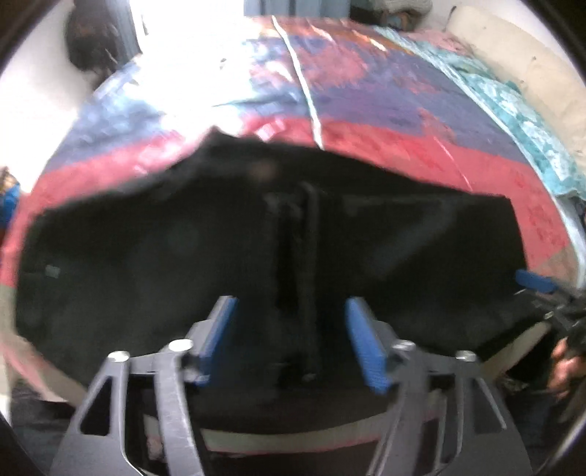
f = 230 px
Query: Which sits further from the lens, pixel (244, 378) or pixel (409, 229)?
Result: pixel (409, 229)
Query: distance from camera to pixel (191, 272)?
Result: about 14.3 cm
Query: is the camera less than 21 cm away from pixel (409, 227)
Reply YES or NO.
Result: YES
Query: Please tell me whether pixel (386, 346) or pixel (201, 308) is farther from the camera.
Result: pixel (201, 308)
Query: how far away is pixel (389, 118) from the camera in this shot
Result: about 29.0 cm
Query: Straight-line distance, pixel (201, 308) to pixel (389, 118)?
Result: about 35.4 cm
